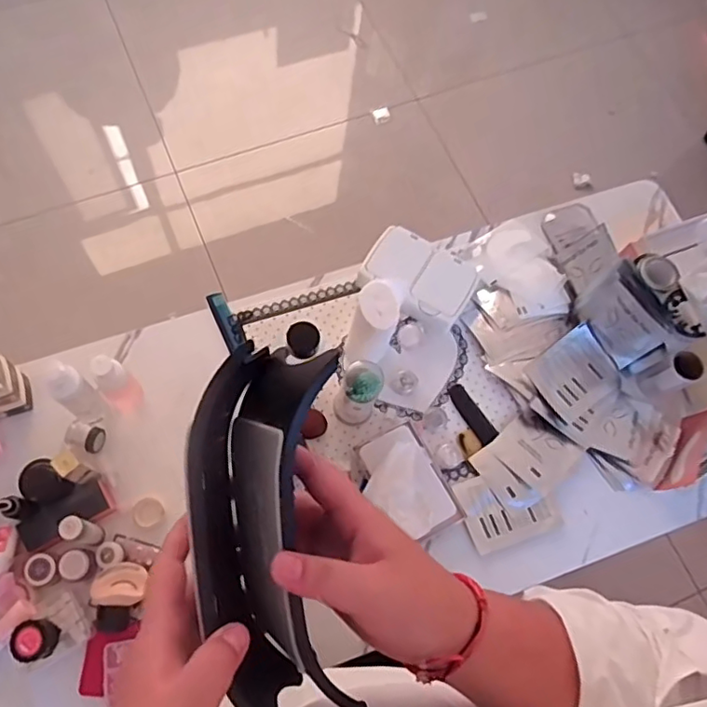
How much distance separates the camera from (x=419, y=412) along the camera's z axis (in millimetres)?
710

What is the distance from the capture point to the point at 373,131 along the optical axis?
5.974ft

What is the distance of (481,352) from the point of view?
742 mm

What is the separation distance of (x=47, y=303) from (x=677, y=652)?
163.5cm

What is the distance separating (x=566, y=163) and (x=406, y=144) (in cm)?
52.9

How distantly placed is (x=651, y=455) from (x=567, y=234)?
1.022ft

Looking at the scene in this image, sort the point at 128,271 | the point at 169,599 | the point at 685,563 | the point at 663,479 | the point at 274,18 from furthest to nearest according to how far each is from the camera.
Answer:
1. the point at 274,18
2. the point at 128,271
3. the point at 685,563
4. the point at 663,479
5. the point at 169,599

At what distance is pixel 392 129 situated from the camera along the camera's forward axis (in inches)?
71.19

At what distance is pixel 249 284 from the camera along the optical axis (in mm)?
1659

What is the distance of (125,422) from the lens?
0.659m

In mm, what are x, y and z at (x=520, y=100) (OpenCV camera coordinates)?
(503, -769, 1876)

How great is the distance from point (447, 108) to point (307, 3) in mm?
822

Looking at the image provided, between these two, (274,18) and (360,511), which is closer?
(360,511)

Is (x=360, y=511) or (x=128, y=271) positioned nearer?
(x=360, y=511)

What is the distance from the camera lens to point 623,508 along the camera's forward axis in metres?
0.695

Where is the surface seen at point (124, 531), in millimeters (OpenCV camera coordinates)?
(-257, 200, 614)

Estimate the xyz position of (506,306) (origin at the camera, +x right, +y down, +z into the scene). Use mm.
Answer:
(191, -56, 757)

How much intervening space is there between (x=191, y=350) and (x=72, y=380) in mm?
177

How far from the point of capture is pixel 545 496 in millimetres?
680

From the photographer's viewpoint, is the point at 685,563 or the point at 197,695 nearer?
the point at 197,695

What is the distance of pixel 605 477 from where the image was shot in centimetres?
70.0

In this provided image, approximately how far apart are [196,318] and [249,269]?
95.6cm

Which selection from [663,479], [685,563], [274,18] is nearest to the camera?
[663,479]
